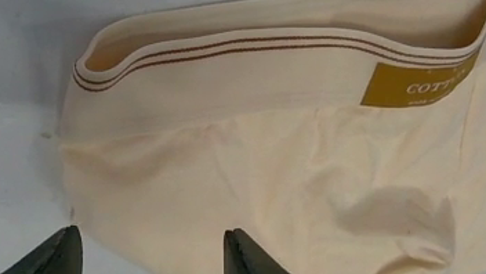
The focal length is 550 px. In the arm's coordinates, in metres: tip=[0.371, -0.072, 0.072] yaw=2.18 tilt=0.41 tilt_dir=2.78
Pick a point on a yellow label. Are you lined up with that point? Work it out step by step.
Yellow label: at (394, 86)
Spot straight below the gripper: (110, 139)
Error right in the image ≈ 0.111 m
Error up in the image ≈ 0.004 m
Image right, in the arm's axes = (cos(yaw), sin(yaw)) = (cos(2.18), sin(2.18)) = (-0.572, 0.820)
Image up, in the arm's axes = (-sin(yaw), cos(yaw)) = (-0.820, -0.572)
Move = error right · image right + error up · image up = 0.111 · (-0.572, 0.820) + 0.004 · (-0.820, -0.572) = (-0.067, 0.089) m
Target = tip + move = (0.371, -0.072) + (-0.067, 0.089) = (0.304, 0.017) m
Distance to move = √((-0.067)² + 0.089²) = 0.111 m
Lined up (within 0.02 m)? 0.111 ≥ 0.02, so no
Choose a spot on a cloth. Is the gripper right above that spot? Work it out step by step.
Cloth: at (398, 130)
Spot straight below the gripper: (110, 139)
Error right in the image ≈ 0.134 m
Error up in the image ≈ -0.030 m
Image right, in the arm's axes = (cos(yaw), sin(yaw)) = (cos(2.18), sin(2.18)) = (-0.572, 0.820)
Image up, in the arm's axes = (-sin(yaw), cos(yaw)) = (-0.820, -0.572)
Move = error right · image right + error up · image up = 0.134 · (-0.572, 0.820) + (-0.030) · (-0.820, -0.572) = (-0.052, 0.127) m
Target = tip + move = (0.371, -0.072) + (-0.052, 0.127) = (0.319, 0.055) m
Distance to move = √((-0.052)² + 0.127²) = 0.137 m
Lined up (within 0.02 m)? 0.137 ≥ 0.02, so no
